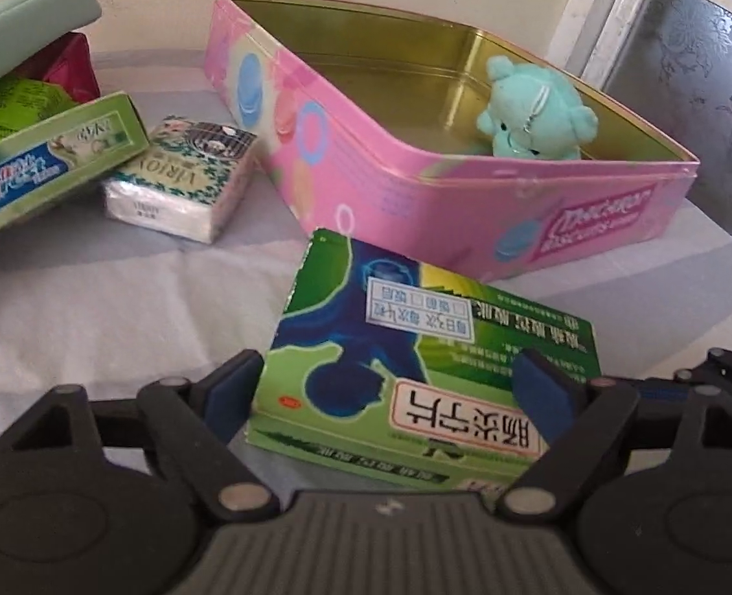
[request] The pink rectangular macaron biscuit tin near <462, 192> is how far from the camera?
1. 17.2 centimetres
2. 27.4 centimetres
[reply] 1.
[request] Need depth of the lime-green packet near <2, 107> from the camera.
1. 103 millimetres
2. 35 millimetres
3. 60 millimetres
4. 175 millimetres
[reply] 4.
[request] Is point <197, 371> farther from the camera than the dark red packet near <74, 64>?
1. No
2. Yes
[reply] 1.
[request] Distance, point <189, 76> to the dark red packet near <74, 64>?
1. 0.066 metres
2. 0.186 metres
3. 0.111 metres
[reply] 3.
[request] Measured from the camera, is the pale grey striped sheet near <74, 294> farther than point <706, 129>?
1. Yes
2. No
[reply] 2.
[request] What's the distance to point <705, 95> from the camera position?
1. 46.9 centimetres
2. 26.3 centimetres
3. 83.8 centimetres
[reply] 1.
